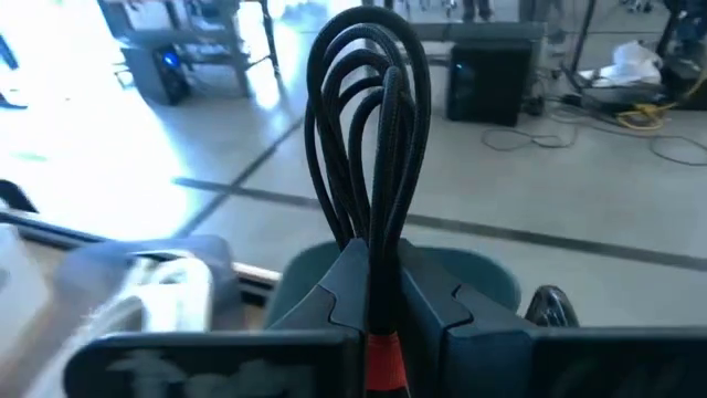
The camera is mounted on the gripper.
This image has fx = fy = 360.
Looking through the camera, the point at <462, 98> is about 2.4 meters away.
From the point at <149, 157> to the point at <41, 181> it is 0.7 meters.
From where the picture was taken, the point at <93, 77> is about 3.5 meters away.
Subtracting the depth of the point at <166, 250> from that of the point at <41, 181> gives 2.0 meters.
The camera sees the point at <103, 236> at a depth of 0.4 meters.
In the real scene, the point at <462, 98> and the point at <164, 117> are separated by 2.4 meters, point to point.
From where the picture was taken, the point at <149, 157> is about 2.5 meters away.
